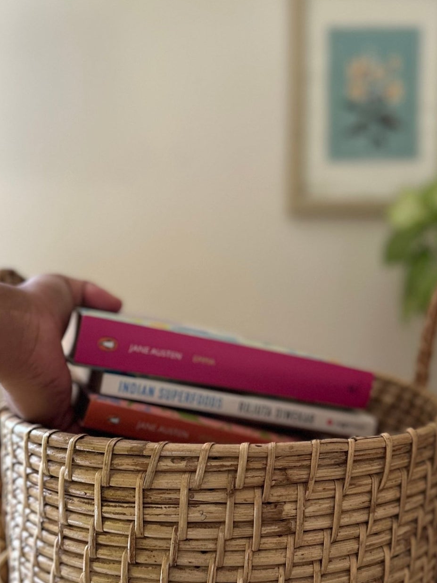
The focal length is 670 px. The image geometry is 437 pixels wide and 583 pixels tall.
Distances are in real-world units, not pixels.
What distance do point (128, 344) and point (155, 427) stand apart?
78mm

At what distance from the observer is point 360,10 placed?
117 cm

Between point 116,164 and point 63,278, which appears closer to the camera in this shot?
point 63,278

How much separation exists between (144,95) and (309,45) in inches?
11.6

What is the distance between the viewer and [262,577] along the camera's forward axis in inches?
19.1

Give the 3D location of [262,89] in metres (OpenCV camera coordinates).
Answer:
(0.08, -0.35, 1.18)

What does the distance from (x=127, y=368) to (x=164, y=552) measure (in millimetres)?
176

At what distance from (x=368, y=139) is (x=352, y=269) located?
0.23 metres

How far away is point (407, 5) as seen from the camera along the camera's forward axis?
1169mm

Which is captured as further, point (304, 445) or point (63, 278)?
point (63, 278)

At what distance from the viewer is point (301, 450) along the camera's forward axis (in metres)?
0.48

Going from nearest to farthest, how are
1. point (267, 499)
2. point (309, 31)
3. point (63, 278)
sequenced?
point (267, 499) < point (63, 278) < point (309, 31)

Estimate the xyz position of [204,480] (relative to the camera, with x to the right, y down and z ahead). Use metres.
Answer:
(-0.01, 0.14, 0.47)

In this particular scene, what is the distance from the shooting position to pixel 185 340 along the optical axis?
0.61 m

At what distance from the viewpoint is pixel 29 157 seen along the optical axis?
3.88 ft

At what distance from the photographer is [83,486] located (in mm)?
503

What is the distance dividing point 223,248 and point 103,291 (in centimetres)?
55

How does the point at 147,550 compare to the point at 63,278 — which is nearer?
the point at 147,550

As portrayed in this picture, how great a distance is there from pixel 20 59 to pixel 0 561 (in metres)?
0.85

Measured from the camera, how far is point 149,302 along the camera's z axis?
47.5 inches

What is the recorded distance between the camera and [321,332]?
1.22m

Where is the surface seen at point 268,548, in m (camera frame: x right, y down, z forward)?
(0.04, 0.19, 0.48)

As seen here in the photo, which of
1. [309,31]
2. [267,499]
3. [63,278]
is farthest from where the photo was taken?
[309,31]
